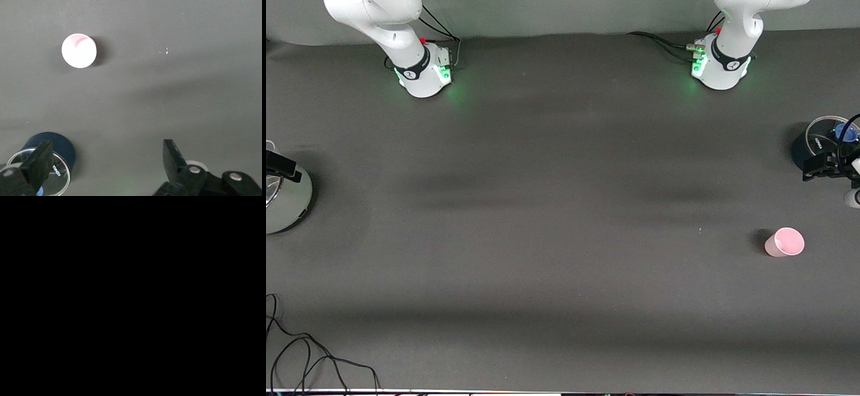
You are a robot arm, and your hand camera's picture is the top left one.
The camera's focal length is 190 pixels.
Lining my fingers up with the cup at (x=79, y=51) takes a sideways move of 9.0 centimetres to the left.
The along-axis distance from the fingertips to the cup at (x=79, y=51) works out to 31.0 centimetres.
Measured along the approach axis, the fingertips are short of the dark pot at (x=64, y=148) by 35.8 centimetres.
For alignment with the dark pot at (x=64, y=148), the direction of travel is left.
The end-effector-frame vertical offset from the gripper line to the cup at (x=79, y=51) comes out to 10.8 centimetres up.
